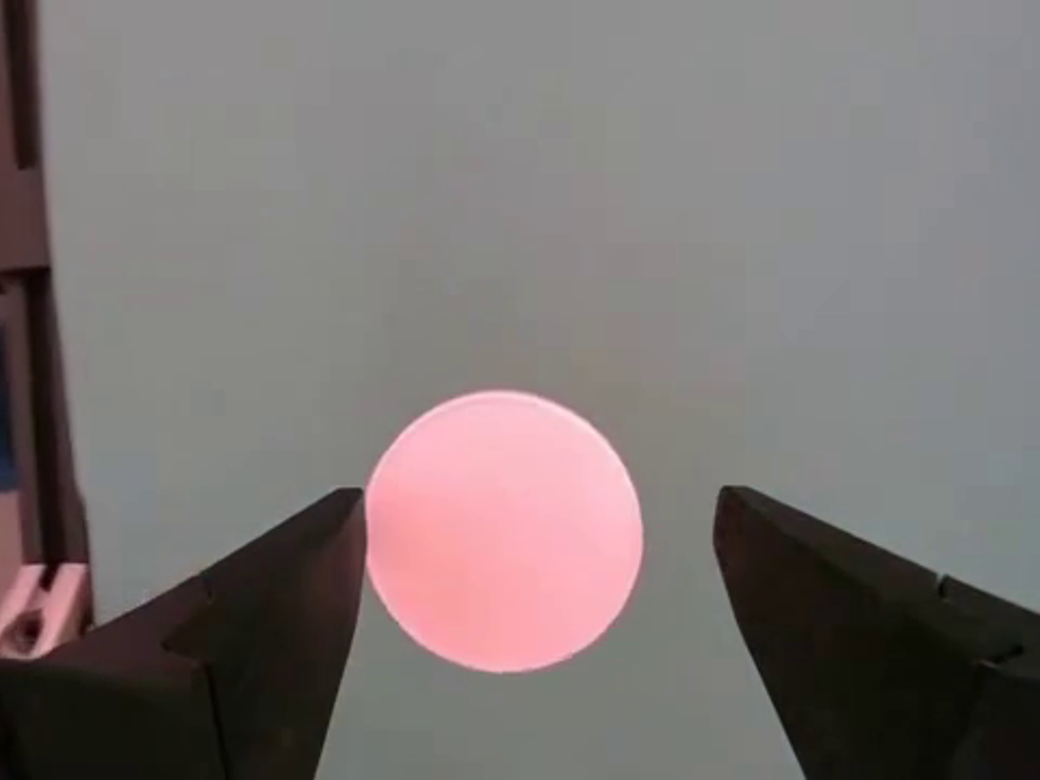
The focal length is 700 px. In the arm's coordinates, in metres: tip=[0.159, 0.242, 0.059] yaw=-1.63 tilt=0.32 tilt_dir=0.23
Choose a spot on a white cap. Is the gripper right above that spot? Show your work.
White cap: at (505, 531)
Going straight down, the gripper lands at: (539, 512)
Error right in the picture ≈ -0.005 m
Error up in the picture ≈ -0.002 m
Picture right, in the arm's axes = (cos(yaw), sin(yaw)) = (cos(-1.63), sin(-1.63)) = (-0.059, -0.998)
Picture up, in the arm's axes = (-sin(yaw), cos(yaw)) = (0.998, -0.059)
Move = error right × picture right + error up × picture up = -0.005 × (-0.059, -0.998) + (-0.002) × (0.998, -0.059) = (-0.002, 0.005) m
New position = tip + move = (0.159, 0.242) + (-0.002, 0.005) = (0.157, 0.247) m
Length of the move = √((-0.002)² + 0.005²) = 0.005 m
Lined up (within 0.02 m)? 0.005 < 0.02, so yes
